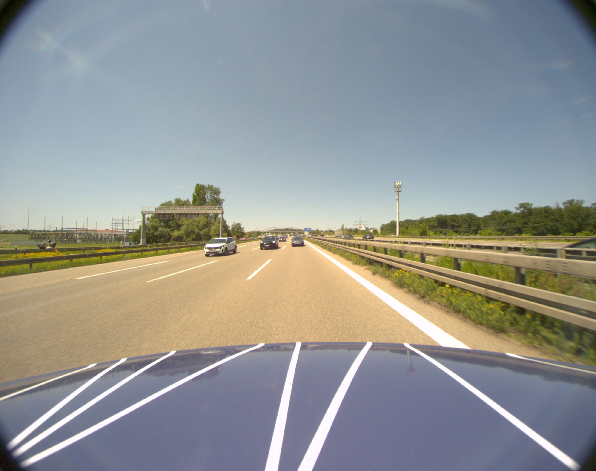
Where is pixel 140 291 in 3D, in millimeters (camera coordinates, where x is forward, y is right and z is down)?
(6935, -5251, 1775)

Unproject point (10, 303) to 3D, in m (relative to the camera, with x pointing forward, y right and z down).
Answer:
(6.10, -8.41, 1.91)

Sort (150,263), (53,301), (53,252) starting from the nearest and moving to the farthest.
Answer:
(53,301), (150,263), (53,252)

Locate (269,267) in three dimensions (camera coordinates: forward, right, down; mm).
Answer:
(11459, -1640, 1608)

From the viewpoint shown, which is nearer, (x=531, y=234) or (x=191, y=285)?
(x=191, y=285)

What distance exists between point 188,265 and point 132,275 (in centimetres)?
339

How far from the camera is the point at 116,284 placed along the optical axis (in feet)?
27.1

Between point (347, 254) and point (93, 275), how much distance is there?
13.7m

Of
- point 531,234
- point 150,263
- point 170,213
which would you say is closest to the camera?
point 150,263

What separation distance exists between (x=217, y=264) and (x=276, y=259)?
12.7 feet

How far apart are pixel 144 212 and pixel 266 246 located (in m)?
36.2

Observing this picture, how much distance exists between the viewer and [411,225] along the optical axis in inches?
2507

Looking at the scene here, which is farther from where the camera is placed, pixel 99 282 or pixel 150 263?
pixel 150 263

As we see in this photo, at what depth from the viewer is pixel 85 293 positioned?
22.7 ft

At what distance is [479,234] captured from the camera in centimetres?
3631

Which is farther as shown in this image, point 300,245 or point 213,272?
point 300,245

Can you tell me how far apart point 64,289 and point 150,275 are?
2.77 m

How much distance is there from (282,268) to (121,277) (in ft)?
24.4

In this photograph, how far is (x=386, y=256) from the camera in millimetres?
8659

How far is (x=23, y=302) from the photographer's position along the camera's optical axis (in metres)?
6.10

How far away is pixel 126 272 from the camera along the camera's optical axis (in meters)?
11.1

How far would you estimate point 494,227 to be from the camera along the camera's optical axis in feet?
121

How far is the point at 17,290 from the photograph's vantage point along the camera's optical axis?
767 cm
